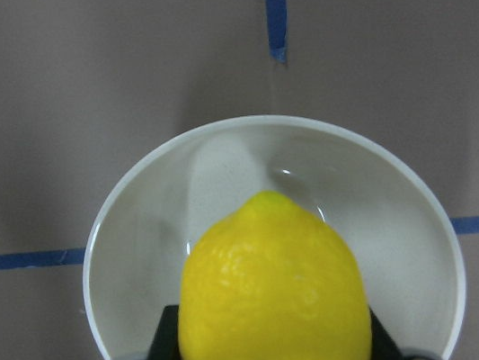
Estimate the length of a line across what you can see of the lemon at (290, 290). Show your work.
Physical size ≈ 5.4 cm
Opposite edges: (181, 290), (363, 290)
Size in pixels = 363 - 181 = 182 px
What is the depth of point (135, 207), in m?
0.185
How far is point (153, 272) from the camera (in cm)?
21.3
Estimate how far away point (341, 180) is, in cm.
22.3
